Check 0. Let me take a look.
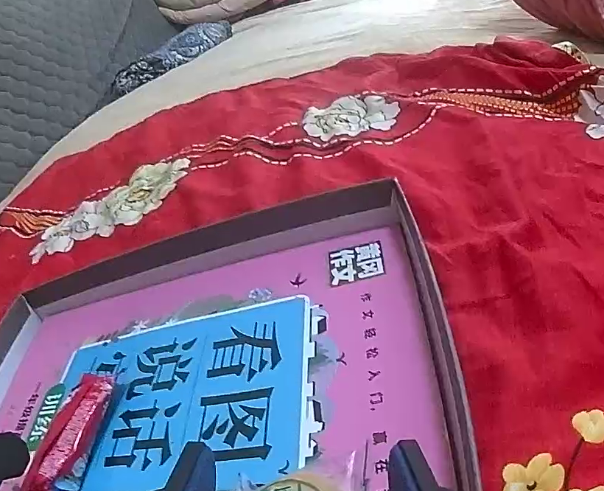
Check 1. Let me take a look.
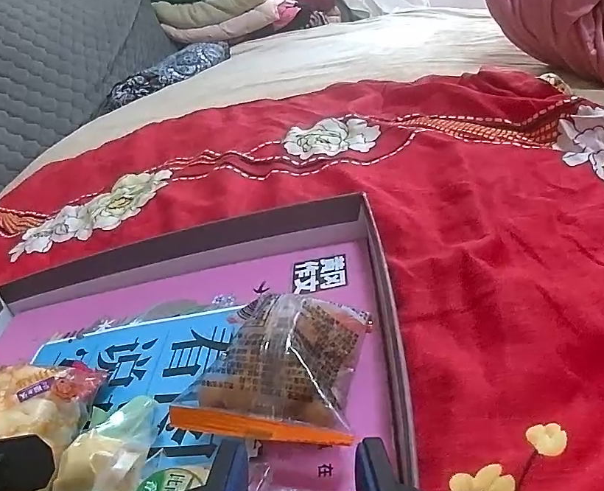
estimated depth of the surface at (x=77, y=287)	30.6 centimetres
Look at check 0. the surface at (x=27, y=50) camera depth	94.2 centimetres
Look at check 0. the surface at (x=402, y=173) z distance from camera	31.1 centimetres
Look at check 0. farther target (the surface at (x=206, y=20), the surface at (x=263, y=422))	the surface at (x=206, y=20)
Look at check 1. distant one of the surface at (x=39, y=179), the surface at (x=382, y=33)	the surface at (x=382, y=33)
